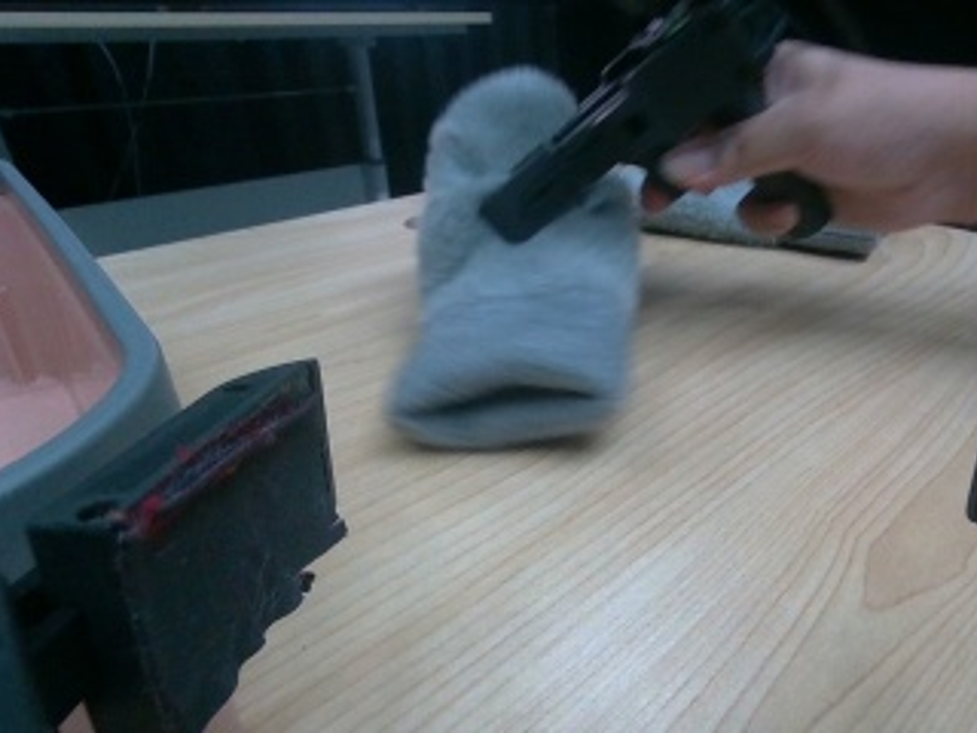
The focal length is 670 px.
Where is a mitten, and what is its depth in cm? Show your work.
Pixel: (514, 276)
Edges: (415, 246), (638, 281)
Size in the image = sqrt((638 - 415)^2 + (281 - 246)^2) = 226 px
Physical size: about 9.7 cm
Depth = focal length * physical size / size in the image = 670 * 9.7 / 226 = 28.8 cm
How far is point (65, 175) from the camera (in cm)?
102.2
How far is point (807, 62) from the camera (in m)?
0.258
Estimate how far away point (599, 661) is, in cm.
15.6
